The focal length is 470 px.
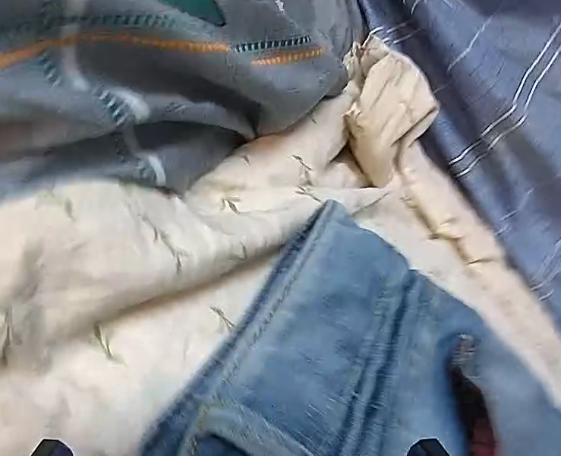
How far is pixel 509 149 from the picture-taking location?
17.69 inches

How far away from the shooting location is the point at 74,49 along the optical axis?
14.4 cm

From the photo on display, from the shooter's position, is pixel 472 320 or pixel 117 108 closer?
pixel 117 108

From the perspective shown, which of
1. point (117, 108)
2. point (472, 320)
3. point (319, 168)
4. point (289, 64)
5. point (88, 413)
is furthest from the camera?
point (319, 168)

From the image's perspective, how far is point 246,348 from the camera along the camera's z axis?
145 mm

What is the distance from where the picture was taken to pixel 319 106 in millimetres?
323

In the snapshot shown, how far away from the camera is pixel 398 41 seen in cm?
47.2

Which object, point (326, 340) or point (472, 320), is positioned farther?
point (472, 320)

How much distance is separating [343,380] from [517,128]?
0.401m

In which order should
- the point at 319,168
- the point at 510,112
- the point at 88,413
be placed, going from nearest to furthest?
the point at 88,413 < the point at 319,168 < the point at 510,112

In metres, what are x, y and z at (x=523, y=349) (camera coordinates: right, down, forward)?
(0.223, 0.100, 0.371)

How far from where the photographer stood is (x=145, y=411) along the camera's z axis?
0.482ft

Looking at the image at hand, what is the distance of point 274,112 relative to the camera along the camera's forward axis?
0.850 ft

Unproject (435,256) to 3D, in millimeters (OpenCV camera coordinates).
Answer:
(130, 20, 375)

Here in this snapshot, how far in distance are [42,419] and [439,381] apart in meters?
0.150

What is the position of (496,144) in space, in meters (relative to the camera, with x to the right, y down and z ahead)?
(0.229, -0.097, 0.453)

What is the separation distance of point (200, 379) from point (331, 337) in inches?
1.94

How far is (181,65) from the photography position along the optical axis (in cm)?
18.4

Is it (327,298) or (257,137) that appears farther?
(257,137)

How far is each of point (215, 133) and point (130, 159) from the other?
6.7 cm

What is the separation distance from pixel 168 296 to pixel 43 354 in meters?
0.061

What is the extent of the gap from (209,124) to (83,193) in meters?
0.091

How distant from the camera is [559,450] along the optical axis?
22.7 centimetres
